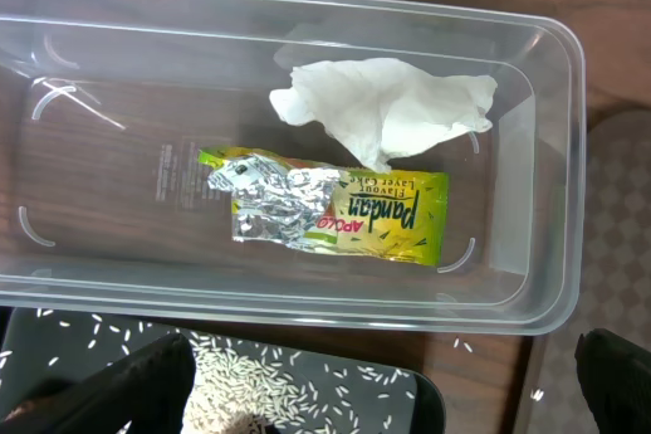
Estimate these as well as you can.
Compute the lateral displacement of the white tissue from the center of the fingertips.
right by 2mm
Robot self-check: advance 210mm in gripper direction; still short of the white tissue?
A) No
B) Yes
A)
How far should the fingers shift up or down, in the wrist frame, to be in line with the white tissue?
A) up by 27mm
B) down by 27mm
A)
